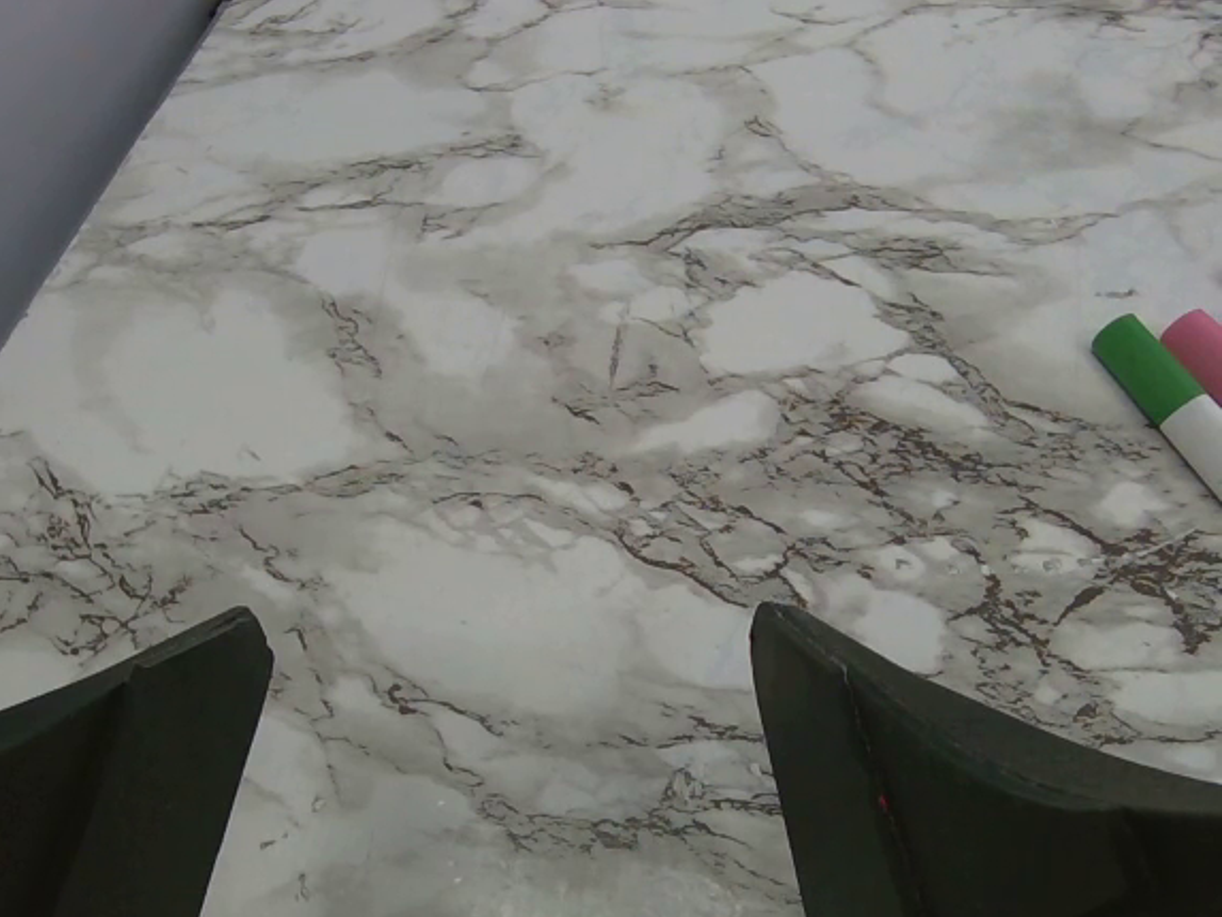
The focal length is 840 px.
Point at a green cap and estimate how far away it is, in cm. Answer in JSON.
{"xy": [1159, 382], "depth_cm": 21.0}
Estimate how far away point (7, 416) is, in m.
0.269
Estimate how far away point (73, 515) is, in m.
0.244
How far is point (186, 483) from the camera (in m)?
0.245
